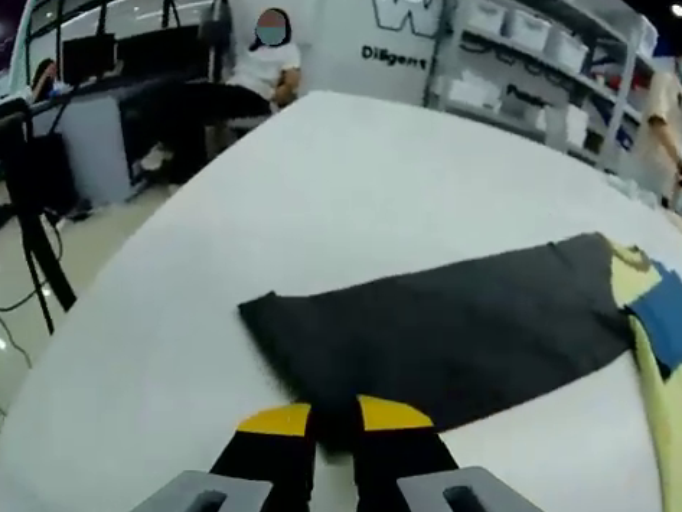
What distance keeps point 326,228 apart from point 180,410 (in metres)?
0.17

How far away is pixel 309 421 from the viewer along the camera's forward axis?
0.286 ft

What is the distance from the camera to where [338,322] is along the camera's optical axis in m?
0.16

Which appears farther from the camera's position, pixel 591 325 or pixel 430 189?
pixel 430 189

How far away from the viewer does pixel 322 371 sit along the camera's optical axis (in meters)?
0.14

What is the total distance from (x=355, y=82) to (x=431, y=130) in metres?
1.98

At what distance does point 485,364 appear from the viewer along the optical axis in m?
0.15

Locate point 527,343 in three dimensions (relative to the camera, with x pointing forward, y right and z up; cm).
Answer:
(16.2, 11.7, -5.5)

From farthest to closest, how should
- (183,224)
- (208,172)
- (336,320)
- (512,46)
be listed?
(512,46), (208,172), (183,224), (336,320)

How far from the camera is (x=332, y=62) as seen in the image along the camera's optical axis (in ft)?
6.98

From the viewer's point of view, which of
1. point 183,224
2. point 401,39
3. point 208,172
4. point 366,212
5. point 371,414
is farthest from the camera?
point 401,39

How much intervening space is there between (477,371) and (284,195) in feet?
0.71

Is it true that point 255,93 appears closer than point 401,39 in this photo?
Yes

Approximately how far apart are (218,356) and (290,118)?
1.602 ft

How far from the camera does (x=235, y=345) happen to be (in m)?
0.15

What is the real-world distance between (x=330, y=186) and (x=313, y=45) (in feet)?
7.82

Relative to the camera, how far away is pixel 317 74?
7.180 feet

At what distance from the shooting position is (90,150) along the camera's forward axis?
1291mm

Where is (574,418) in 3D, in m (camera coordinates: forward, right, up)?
(0.120, 0.137, -0.094)

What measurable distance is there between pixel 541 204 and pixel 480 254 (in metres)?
0.23

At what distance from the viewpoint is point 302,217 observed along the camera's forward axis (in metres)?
0.25

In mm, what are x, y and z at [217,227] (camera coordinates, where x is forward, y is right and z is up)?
(225, -97, 23)

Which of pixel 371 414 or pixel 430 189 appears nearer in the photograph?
pixel 371 414
